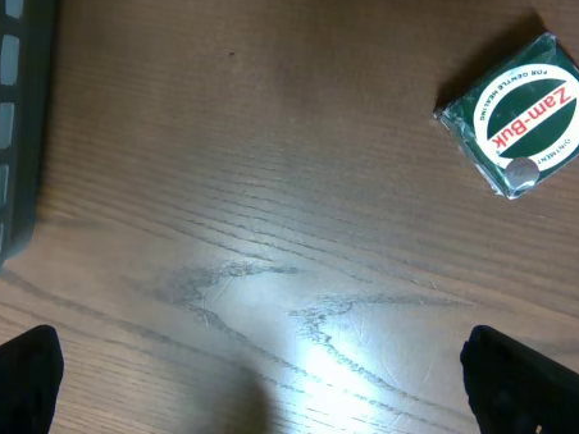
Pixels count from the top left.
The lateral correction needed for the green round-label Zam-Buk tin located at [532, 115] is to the right.
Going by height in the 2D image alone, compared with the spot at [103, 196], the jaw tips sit lower.
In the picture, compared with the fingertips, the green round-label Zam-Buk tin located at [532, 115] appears higher.
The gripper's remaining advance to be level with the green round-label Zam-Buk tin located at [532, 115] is 14.3 cm.
